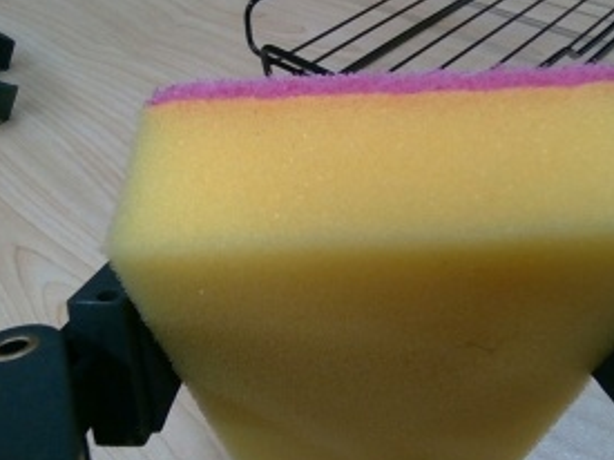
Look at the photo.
1. The grained wooden table at column 3, row 213 from pixel column 161, row 389, distance?
213 mm
2. Does the grained wooden table at column 3, row 213 lie farther from the camera than pixel column 161, row 389? Reply YES or NO.
YES.
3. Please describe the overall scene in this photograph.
A yellow sponge with a pink scouring layer is held between the dark jaws of a gripper in the foreground. Behind it, a black wire rack rests on a light surface with a wood-grain pattern. Part of another dark object is visible at the left edge.
4. Estimate how far from the lens pixel column 114, row 70 is.
Roughly 332 mm from the viewpoint.
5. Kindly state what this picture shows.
The picture shows a close view of a yellow and pink sponge held by a dark gripper above a light wood-grain surface, with a black wire rack behind it.
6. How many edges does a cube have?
Twelve edges.
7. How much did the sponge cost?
The photo does not show its price.
